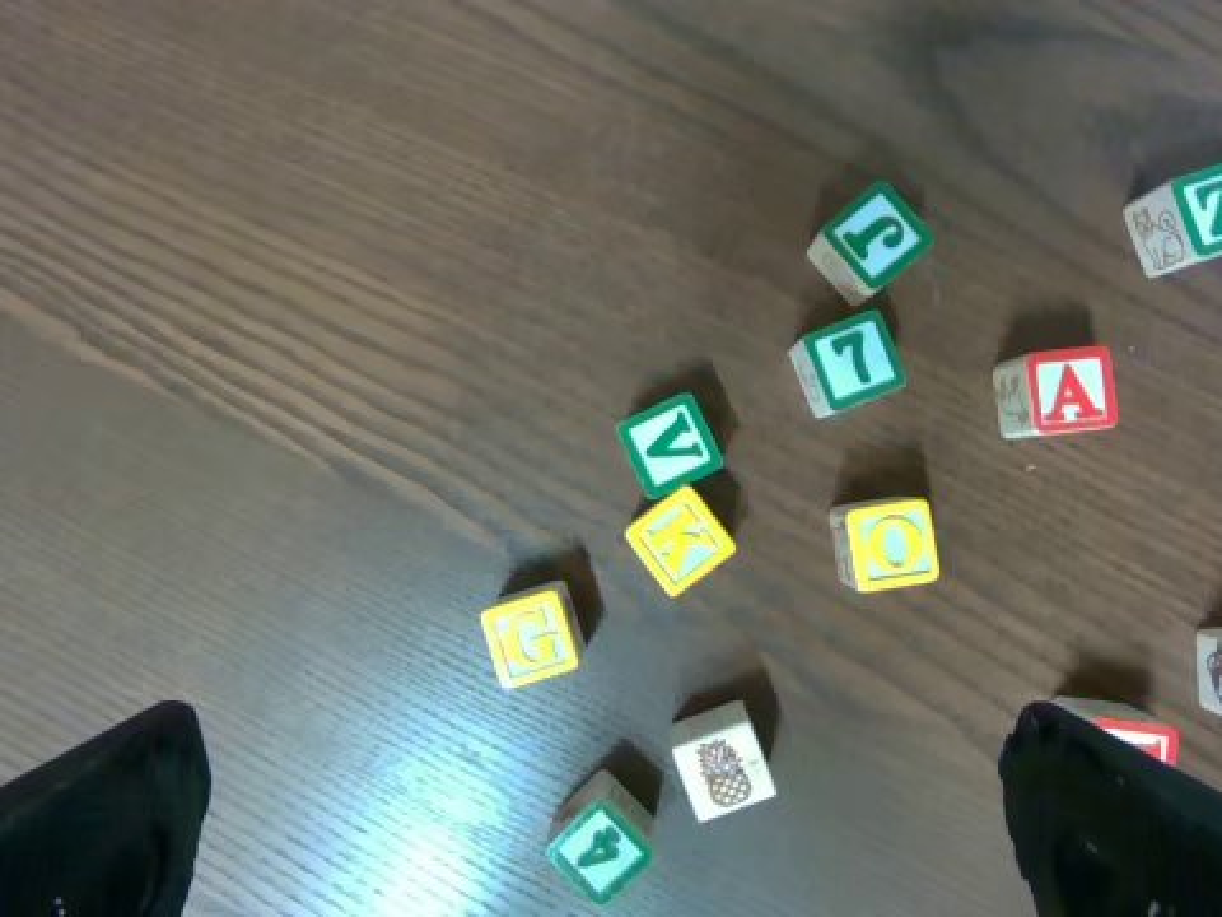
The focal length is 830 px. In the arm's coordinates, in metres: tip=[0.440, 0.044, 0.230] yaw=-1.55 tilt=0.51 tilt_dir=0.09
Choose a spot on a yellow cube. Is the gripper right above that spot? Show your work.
Yellow cube: at (678, 538)
Going straight down, the gripper lands at: (617, 574)
Offset right in the picture ≈ 0.022 m
Offset up in the picture ≈ 0.016 m
Picture right, in the arm's axes = (cos(yaw), sin(yaw)) = (cos(-1.55), sin(-1.55)) = (0.021, -1.000)
Picture up, in the arm's axes = (-sin(yaw), cos(yaw)) = (1.000, 0.021)
Move = offset right × picture right + offset up × picture up = 0.022 × (0.021, -1.000) + 0.016 × (1.000, 0.021) = (0.016, -0.022) m
New position = tip + move = (0.440, 0.044) + (0.016, -0.022) = (0.456, 0.022) m
Length of the move = √(0.016² + (-0.022)²) = 0.027 m
Lined up (within 0.02 m)? 0.027 ≥ 0.02, so no
